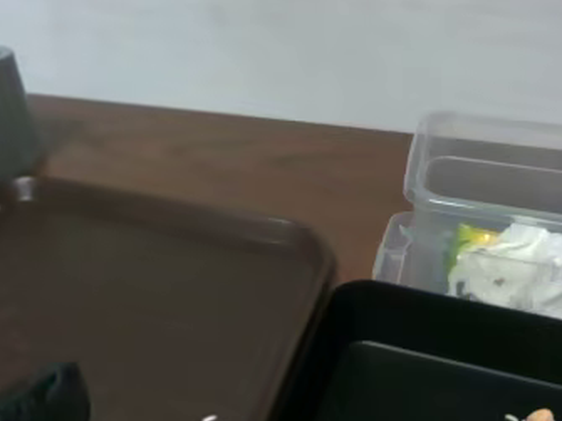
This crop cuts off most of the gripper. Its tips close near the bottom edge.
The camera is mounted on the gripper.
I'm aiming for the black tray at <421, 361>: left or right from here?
right

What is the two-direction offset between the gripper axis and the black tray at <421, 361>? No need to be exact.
right 0.05 meters / down 0.15 meters

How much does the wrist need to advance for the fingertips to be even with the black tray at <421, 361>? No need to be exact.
0.18 meters

